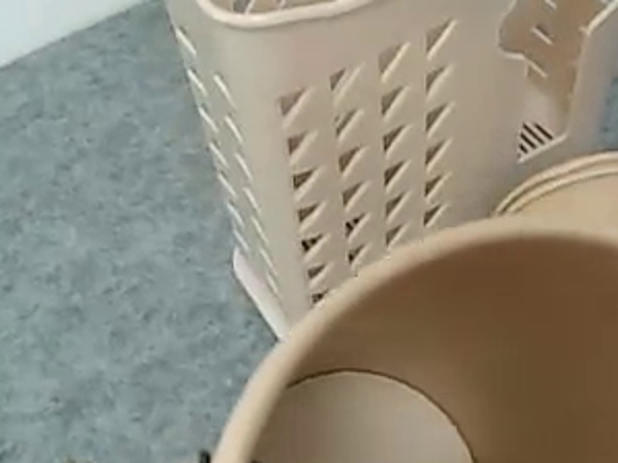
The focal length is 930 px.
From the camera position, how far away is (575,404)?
0.499 ft

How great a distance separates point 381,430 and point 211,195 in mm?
258

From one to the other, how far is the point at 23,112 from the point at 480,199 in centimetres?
25.3

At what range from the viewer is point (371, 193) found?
1.009ft

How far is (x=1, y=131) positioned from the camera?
47.3 centimetres

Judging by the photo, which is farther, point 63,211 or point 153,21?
point 153,21

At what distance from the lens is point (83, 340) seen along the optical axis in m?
0.38

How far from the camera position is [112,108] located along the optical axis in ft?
1.55

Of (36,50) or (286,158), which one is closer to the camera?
(286,158)

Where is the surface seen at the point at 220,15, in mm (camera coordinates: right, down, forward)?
(-23, -55, 245)

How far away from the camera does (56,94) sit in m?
0.49

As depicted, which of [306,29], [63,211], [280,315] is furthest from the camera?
[63,211]

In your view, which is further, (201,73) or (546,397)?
(201,73)

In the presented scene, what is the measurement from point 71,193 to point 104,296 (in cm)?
6.7

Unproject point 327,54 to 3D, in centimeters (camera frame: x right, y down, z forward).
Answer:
(0.5, -4.7, 25.8)

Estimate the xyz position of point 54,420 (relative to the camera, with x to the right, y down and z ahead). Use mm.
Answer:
(-99, 73, 354)

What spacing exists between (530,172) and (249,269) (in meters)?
0.12

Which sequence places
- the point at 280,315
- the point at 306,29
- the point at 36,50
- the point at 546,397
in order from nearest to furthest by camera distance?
the point at 546,397 → the point at 306,29 → the point at 280,315 → the point at 36,50

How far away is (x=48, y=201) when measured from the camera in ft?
1.43

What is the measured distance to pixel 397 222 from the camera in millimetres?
327

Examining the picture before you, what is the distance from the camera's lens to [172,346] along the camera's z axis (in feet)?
1.22

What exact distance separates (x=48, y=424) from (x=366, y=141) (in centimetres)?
16.9

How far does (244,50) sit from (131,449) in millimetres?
166
